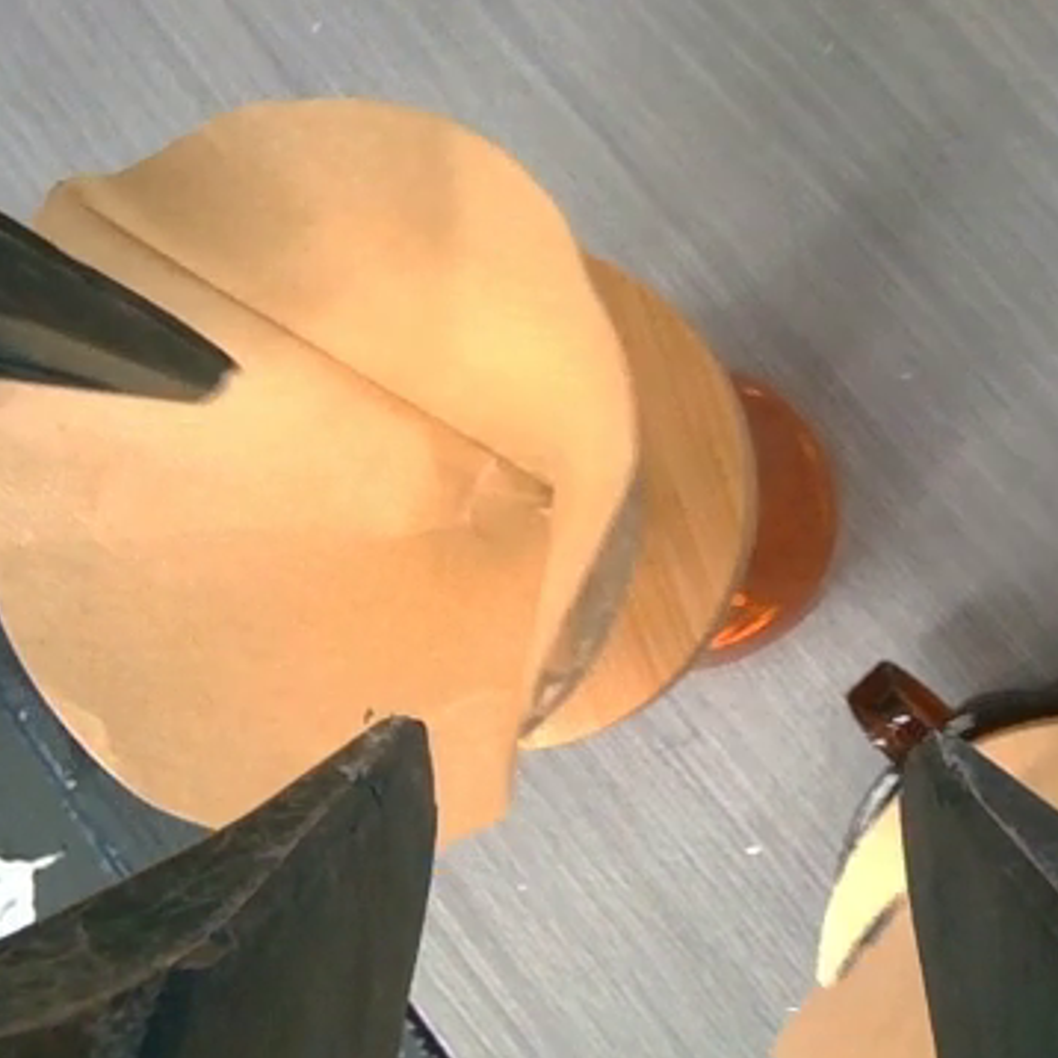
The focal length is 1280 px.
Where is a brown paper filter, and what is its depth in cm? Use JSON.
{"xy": [294, 554], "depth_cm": 19.9}
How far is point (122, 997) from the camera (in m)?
0.072
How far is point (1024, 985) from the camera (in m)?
0.097
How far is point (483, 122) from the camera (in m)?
0.399
